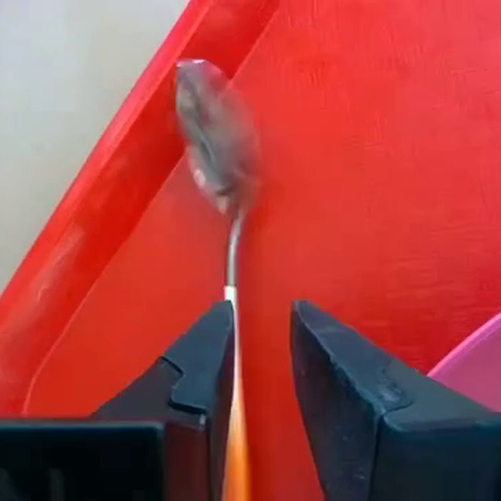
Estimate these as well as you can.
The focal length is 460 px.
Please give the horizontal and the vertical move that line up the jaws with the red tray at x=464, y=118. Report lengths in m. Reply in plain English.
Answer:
Move 0.064 meters to the right and 0.044 meters up.
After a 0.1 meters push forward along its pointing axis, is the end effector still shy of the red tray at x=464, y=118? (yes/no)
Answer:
No
